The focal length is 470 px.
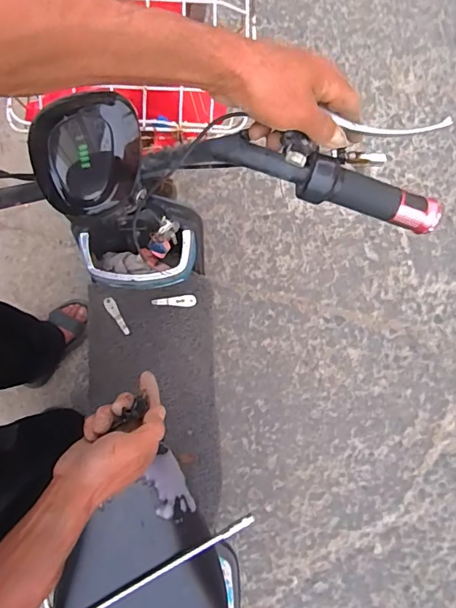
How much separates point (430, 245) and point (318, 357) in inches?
18.54

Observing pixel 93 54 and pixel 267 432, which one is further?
pixel 267 432

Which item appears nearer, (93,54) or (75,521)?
(93,54)

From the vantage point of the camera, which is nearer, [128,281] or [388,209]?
[388,209]

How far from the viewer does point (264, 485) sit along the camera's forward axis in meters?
1.320

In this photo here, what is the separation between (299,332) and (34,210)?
2.842ft

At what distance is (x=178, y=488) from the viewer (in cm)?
65.3

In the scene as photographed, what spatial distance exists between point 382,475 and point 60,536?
3.629 ft

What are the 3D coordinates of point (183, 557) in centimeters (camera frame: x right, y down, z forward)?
(-6.0, 32.8, 62.4)

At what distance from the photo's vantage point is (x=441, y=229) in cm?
141.5

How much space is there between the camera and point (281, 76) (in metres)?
0.354

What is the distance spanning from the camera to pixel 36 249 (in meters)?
1.366

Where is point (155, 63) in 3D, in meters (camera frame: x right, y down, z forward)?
(-0.055, -0.181, 0.338)

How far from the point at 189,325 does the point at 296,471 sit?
22.19 inches

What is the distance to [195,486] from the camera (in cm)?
97.9

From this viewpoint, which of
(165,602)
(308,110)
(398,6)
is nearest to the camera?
(308,110)

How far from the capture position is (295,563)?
1305 mm

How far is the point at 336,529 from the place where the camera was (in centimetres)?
130.5

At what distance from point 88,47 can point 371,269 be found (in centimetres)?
120.8

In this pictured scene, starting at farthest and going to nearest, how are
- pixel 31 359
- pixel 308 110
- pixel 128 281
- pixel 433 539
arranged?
pixel 433 539 > pixel 31 359 > pixel 128 281 > pixel 308 110

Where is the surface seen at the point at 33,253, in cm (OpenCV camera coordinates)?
(-59.0, -15.6, 136.5)

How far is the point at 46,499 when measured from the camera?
1.404ft

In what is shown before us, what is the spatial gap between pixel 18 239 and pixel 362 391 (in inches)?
43.37
